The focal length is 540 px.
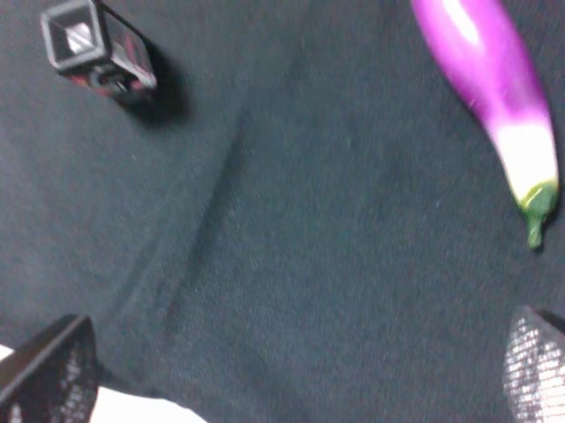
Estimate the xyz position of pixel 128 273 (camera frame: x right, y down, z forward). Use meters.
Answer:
(-0.120, 0.047, 0.414)

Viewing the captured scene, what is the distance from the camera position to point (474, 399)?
0.371 m

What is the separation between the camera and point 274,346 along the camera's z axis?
15.53 inches

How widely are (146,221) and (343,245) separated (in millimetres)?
151

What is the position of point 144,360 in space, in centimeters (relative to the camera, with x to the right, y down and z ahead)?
(-10.6, 11.3, 40.9)

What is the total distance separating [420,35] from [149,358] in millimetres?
308

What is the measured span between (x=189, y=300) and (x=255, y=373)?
0.073 metres

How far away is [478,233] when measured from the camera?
14.71 inches

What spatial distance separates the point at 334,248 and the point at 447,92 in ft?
0.446

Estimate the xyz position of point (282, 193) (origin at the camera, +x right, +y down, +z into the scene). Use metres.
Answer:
(-0.001, -0.014, 0.396)

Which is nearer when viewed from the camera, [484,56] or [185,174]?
[484,56]

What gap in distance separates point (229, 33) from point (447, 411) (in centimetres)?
31.3

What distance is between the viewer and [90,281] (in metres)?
0.418

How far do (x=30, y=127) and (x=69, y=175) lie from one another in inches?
2.00

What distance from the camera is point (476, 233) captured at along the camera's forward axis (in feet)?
1.227

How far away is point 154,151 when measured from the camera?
413 millimetres

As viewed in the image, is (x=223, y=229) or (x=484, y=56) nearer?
(x=484, y=56)

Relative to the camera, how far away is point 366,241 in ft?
1.265

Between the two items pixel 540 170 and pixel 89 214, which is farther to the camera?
pixel 89 214

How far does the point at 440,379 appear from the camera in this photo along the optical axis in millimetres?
375

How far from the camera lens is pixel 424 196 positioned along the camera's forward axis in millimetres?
380
